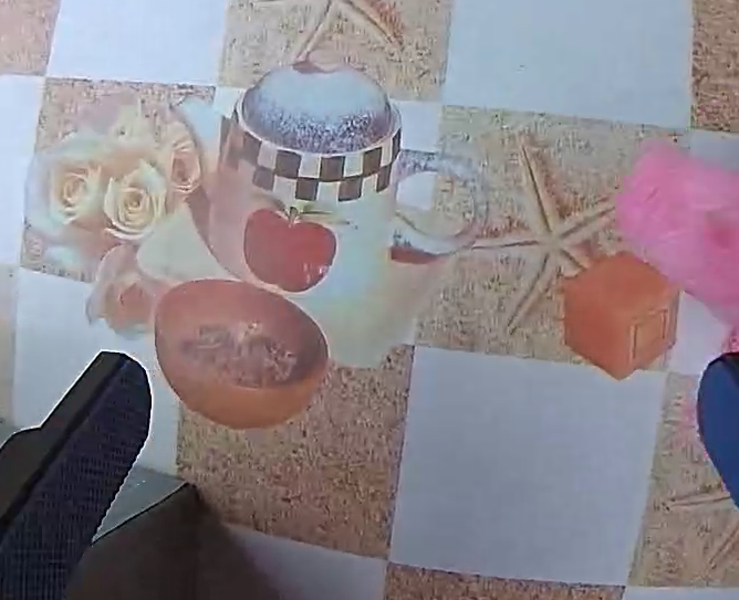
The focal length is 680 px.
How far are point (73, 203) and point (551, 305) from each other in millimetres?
146

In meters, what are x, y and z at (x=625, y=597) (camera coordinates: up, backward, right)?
(-0.087, -0.170, 0.069)

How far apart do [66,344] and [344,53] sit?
12.5 cm

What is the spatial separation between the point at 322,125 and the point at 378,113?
0.052 feet

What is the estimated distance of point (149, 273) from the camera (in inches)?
7.64

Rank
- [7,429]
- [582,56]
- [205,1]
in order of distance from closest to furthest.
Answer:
[582,56] → [205,1] → [7,429]

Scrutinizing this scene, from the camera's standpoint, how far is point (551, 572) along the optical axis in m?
0.17

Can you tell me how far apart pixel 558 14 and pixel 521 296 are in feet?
0.25

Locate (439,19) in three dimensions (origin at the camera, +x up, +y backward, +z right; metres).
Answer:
(0.075, -0.170, 0.018)

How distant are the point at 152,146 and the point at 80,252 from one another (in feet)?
0.14

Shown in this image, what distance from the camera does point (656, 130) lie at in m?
0.16

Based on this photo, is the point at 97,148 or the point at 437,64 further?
the point at 97,148

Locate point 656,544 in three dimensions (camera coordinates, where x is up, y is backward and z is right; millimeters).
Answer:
(-70, -167, 76)

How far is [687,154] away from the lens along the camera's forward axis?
0.16 meters

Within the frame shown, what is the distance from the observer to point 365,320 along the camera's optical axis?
0.590 ft

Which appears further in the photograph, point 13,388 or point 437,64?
point 13,388

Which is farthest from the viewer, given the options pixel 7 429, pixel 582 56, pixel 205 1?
pixel 7 429

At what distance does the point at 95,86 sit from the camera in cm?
19.5

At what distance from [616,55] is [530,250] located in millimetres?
56

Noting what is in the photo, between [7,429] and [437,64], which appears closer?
[437,64]

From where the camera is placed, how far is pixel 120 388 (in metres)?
0.10

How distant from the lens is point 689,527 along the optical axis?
0.17 meters

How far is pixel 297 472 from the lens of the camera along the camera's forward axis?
0.19m
